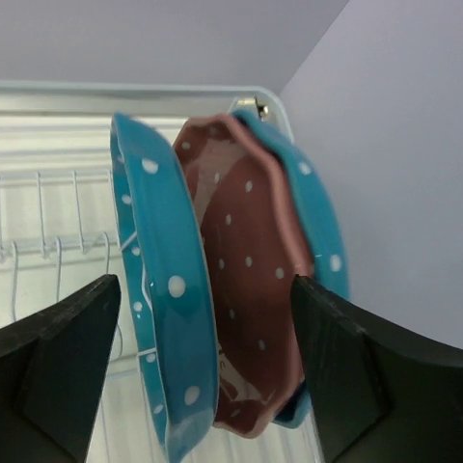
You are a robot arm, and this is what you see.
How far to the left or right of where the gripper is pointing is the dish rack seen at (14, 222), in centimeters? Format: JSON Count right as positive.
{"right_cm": -15.9}

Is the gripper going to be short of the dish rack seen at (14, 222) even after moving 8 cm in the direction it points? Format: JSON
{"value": true}

